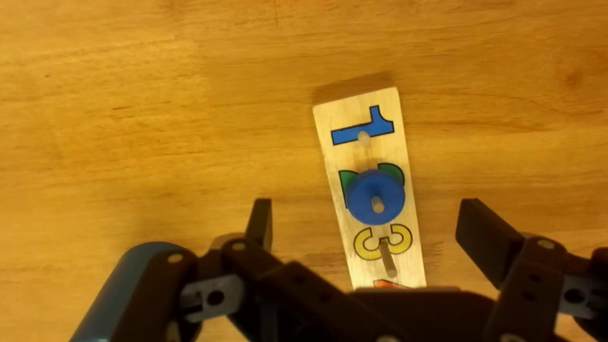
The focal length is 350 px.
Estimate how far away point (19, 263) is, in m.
0.279
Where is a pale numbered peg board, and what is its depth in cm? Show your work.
Position in the image: (368, 112)
Edge pixels: (333, 200), (412, 186)
Size in pixels = sqrt((412 - 333)^2 + (200 - 186)^2) = 80 px
Actual size ≈ 5.6 cm
Depth = focal length * actual size / size in pixels = 350 * 5.6 / 80 = 24.5 cm
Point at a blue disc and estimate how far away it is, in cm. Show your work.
Position in the image: (374, 183)
Edge pixels: (355, 178), (395, 218)
Size in pixels = sqrt((395 - 355)^2 + (218 - 178)^2) = 57 px
Actual size ≈ 3.8 cm
Depth = focal length * actual size / size in pixels = 350 * 3.8 / 57 = 23.3 cm
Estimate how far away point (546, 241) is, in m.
0.118
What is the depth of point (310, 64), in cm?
22.3
